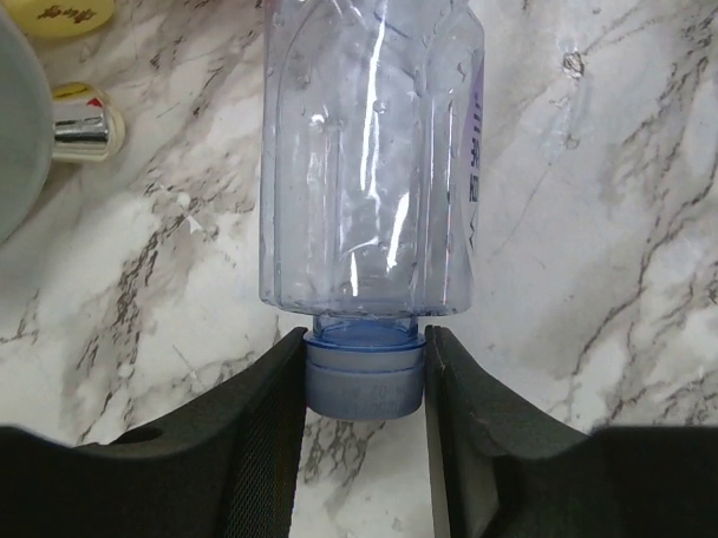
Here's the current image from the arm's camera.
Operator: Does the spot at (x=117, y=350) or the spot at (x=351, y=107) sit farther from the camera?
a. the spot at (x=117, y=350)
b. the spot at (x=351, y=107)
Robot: a
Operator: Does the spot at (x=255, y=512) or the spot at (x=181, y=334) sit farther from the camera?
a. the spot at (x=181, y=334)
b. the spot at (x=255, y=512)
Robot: a
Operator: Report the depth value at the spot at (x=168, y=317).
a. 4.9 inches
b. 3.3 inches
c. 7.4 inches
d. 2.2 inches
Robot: c
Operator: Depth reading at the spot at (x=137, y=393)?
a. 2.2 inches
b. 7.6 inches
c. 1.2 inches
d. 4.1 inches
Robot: b
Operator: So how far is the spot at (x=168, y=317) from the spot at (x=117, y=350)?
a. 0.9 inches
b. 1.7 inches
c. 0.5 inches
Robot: a
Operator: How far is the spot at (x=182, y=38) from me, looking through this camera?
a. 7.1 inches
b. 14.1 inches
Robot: a
